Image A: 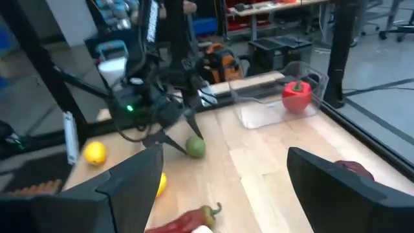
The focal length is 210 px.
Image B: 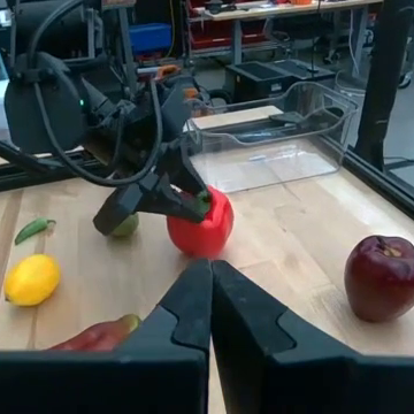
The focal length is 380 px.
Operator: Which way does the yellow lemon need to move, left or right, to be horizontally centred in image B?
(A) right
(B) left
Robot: (A)
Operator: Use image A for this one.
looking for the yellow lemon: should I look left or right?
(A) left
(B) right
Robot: (A)
